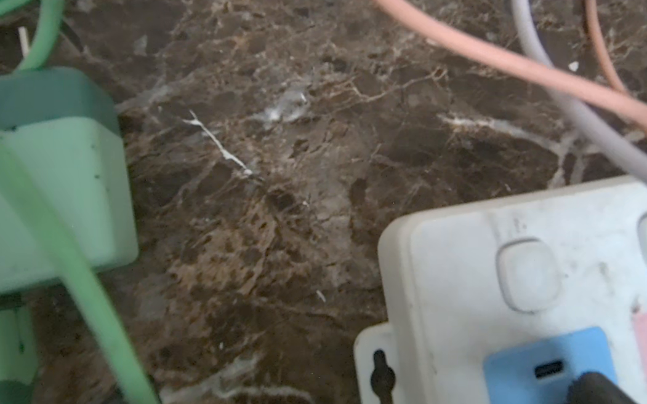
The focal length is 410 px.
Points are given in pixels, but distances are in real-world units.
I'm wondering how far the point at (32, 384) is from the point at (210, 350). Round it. About 4 centimeters apart.
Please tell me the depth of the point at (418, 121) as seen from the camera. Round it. Depth: 13 centimeters.
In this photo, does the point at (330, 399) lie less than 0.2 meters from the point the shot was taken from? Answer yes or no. yes
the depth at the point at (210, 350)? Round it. Maybe 12 centimeters.
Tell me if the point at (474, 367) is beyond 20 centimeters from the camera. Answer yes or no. no
